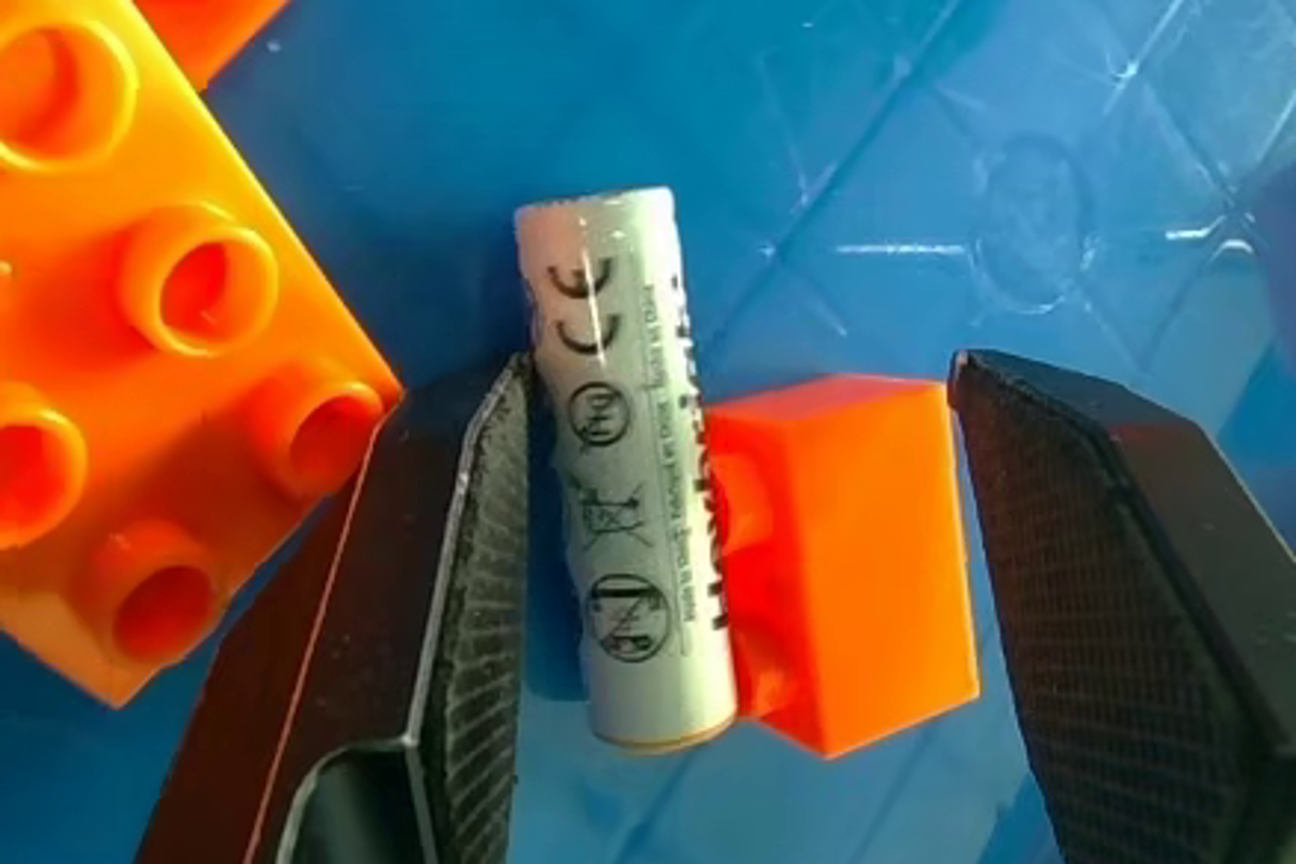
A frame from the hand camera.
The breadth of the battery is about 0.012 m.
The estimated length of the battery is 0.047 m.
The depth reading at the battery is 0.096 m.
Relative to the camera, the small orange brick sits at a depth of 0.101 m.
